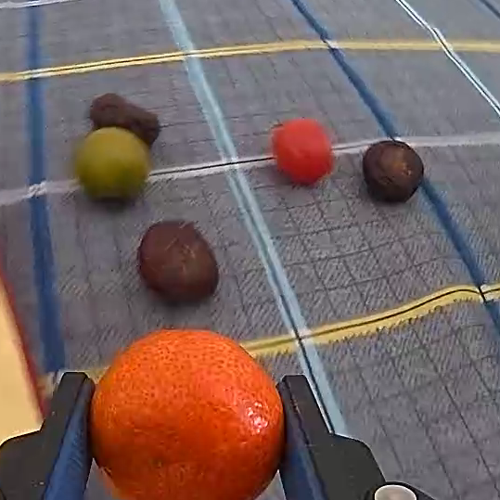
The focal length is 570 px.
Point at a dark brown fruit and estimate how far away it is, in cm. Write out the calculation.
Pixel: (176, 259)
Endpoints: (177, 221), (177, 302)
Size in pixels = 302 − 221 = 81 px
Actual size ≈ 3.5 cm
Distance from the camera = focal length × actual size / size in pixels = 570 × 3.5 / 81 = 24.6 cm
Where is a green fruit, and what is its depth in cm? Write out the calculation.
Pixel: (109, 159)
Endpoints: (73, 163), (148, 163)
Size in pixels = 148 − 73 = 75 px
Actual size ≈ 3.6 cm
Distance from the camera = focal length × actual size / size in pixels = 570 × 3.6 / 75 = 27.4 cm
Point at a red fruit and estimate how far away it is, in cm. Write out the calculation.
Pixel: (300, 142)
Endpoints: (294, 119), (310, 184)
Size in pixels = √((310 − 294)² + (184 − 119)²) = 67 px
Actual size ≈ 3.5 cm
Distance from the camera = focal length × actual size / size in pixels = 570 × 3.5 / 67 = 29.8 cm
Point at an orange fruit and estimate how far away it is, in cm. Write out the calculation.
Pixel: (186, 417)
Endpoints: (90, 424), (282, 424)
Size in pixels = 282 − 90 = 192 px
Actual size ≈ 3.5 cm
Distance from the camera = focal length × actual size / size in pixels = 570 × 3.5 / 192 = 10.4 cm
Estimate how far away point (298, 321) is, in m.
0.25
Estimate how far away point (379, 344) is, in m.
0.24
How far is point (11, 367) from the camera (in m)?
0.23
